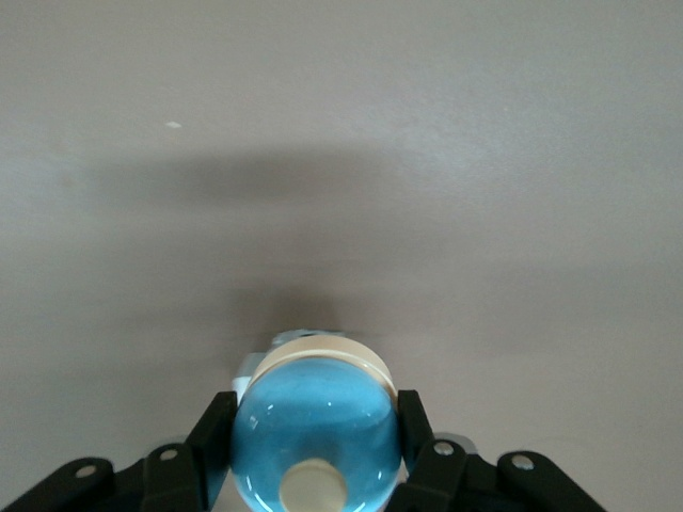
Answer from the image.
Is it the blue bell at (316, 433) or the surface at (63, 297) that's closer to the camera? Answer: That's the blue bell at (316, 433).
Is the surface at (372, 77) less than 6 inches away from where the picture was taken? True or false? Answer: False
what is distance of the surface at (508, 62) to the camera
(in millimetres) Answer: About 243 millimetres from the camera.
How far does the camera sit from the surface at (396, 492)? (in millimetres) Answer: Maybe 89 millimetres.
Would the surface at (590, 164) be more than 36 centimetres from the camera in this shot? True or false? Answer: False
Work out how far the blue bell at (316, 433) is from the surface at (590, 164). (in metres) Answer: My estimate is 0.236 metres.
